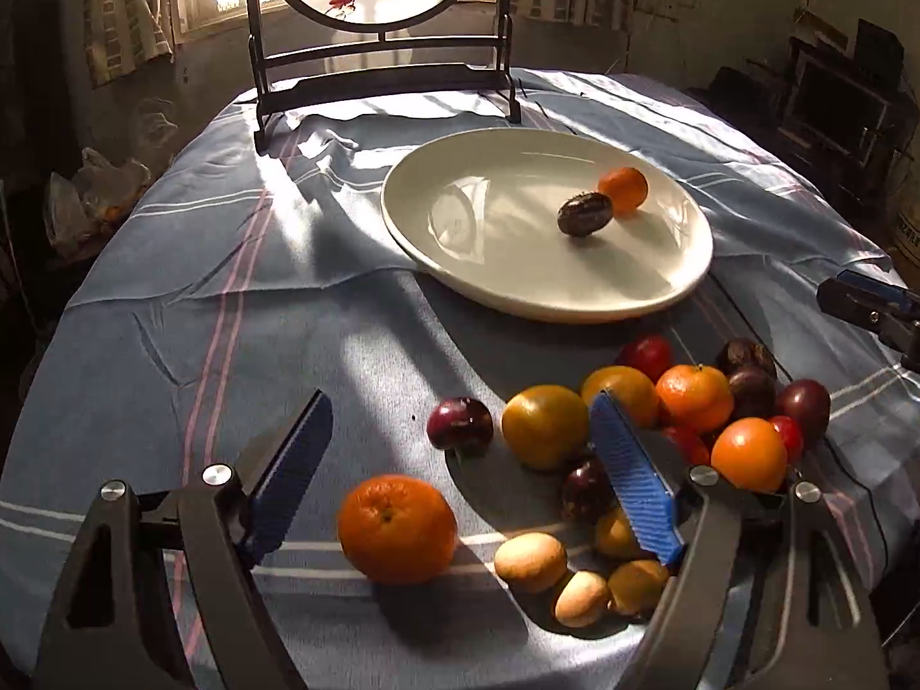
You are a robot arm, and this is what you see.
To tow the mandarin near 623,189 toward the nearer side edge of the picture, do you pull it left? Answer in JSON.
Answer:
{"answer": "no"}
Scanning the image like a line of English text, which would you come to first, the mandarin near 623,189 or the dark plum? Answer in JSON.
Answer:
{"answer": "the dark plum"}
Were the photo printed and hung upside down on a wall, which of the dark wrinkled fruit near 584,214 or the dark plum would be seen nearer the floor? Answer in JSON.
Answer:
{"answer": "the dark wrinkled fruit"}
